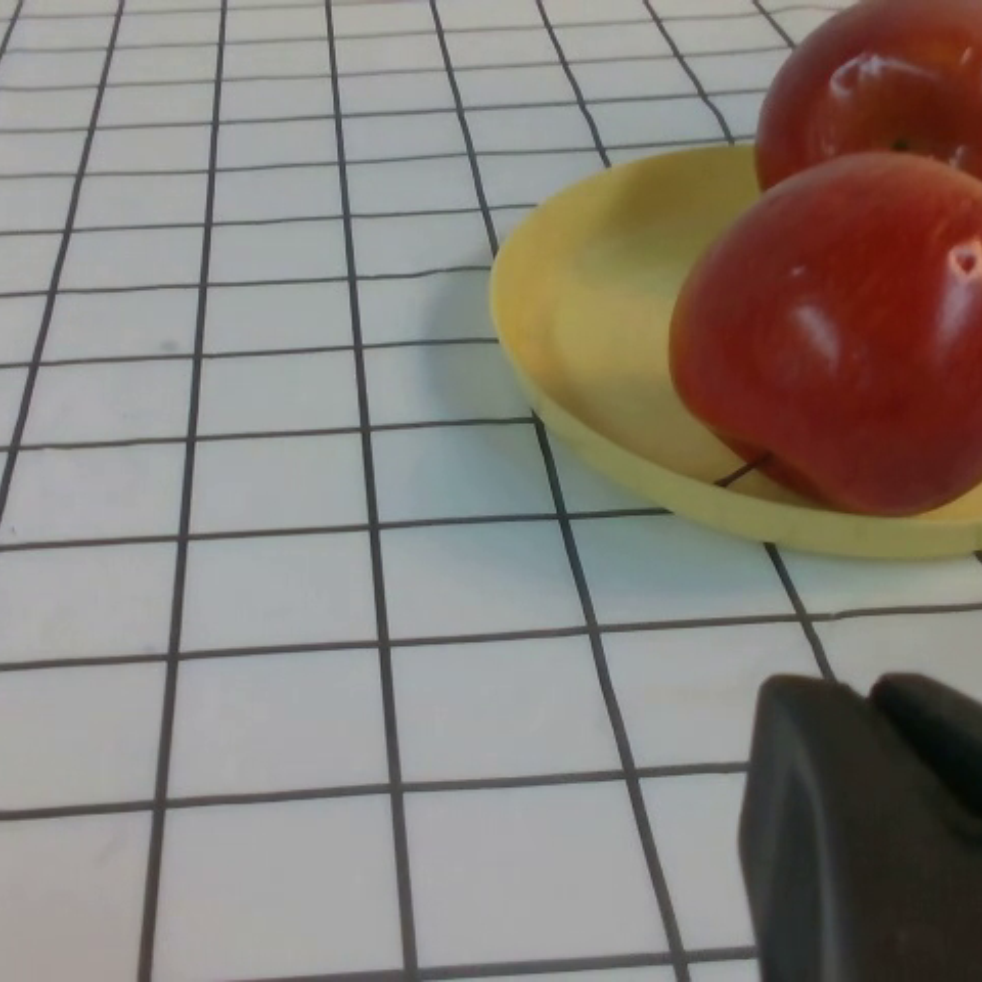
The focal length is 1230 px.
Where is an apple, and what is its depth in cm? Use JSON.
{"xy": [854, 328], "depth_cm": 24.7}
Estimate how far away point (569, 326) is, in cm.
35.7
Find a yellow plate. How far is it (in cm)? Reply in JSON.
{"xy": [590, 275], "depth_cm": 37.5}
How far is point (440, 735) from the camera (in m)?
0.26
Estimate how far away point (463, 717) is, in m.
0.26
